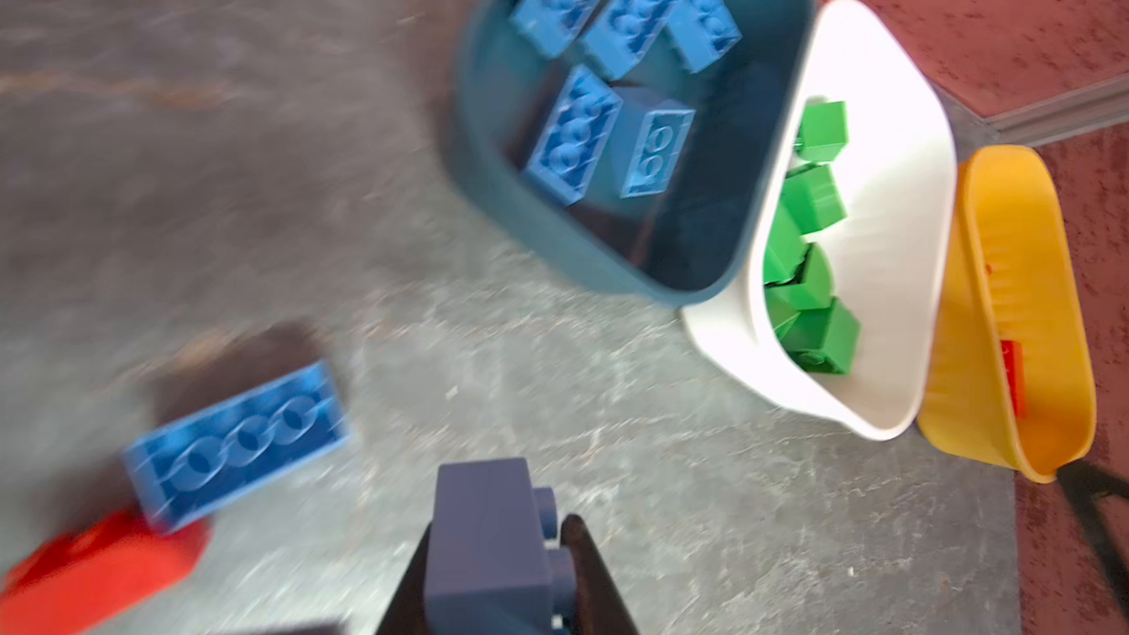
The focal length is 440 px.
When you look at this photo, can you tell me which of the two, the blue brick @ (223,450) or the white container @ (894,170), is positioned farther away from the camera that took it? The white container sits farther back.
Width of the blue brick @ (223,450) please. Roughly 32 mm.
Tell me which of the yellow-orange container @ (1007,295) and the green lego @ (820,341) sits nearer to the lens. Should be the green lego.
